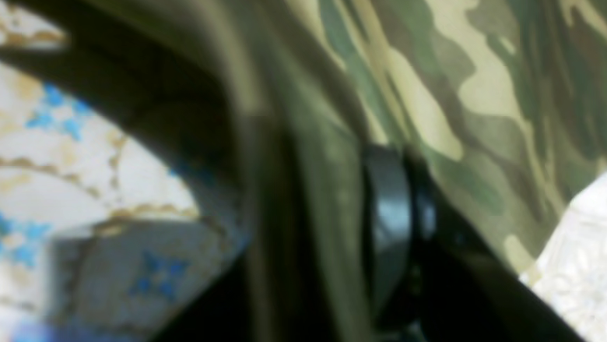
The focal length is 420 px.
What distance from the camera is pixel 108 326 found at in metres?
0.10

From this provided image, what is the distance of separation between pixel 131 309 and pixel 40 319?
0.66 inches

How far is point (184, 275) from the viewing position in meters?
0.10

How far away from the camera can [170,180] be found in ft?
0.34

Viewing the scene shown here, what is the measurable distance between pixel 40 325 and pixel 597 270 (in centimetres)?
16.6

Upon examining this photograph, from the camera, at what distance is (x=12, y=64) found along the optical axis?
98 mm

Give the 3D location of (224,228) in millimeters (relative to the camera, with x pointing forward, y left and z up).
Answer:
(105, 18, -14)

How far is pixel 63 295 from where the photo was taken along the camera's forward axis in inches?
3.85

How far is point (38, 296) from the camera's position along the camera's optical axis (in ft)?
0.32

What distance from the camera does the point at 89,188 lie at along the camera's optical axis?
0.328ft

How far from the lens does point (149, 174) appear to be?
103mm

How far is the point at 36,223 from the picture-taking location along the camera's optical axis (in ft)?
0.32

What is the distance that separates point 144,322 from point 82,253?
0.065ft

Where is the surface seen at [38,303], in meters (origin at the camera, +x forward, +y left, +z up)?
(0.097, 0.054, -0.028)

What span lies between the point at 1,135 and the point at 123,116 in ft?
0.07

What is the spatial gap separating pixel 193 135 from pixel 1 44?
3.9 cm

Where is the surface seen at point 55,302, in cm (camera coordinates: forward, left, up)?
(9.7, 5.1, -2.8)
